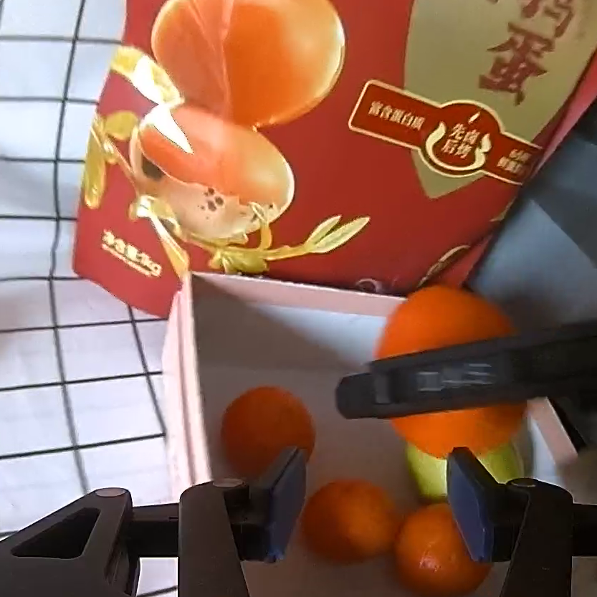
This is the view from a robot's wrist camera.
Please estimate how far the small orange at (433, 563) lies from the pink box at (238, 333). 0.149 metres
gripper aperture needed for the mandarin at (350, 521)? 0.043 metres
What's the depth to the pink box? 0.271 metres
